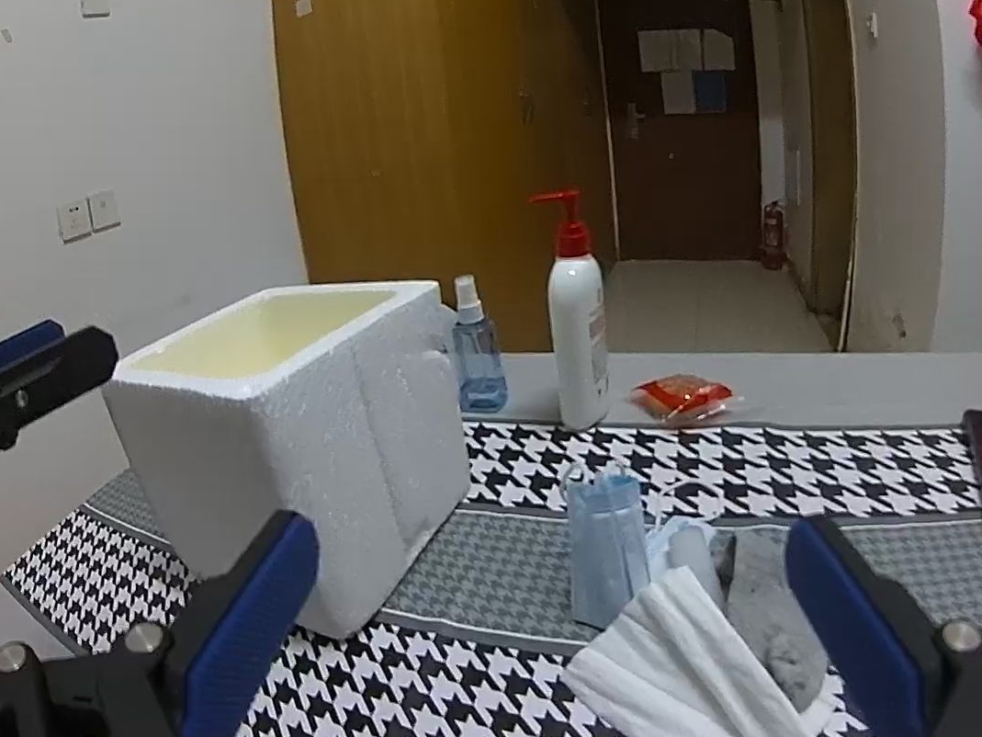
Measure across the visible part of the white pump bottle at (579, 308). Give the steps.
Real size ≈ 4.8 cm
Edges: (548, 312), (604, 305)
Size in the image = √((604 - 548)² + (312 - 305)²) = 56 px
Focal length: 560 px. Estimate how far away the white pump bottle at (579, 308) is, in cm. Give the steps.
Depth = focal length × real size / size in the image = 560 × 4.8 / 56 = 48.0 cm
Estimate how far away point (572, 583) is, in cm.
29.2
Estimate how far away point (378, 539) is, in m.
0.305
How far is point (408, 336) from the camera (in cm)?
33.6
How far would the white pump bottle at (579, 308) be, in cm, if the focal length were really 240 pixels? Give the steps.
Depth = focal length × real size / size in the image = 240 × 4.8 / 56 = 20.6 cm
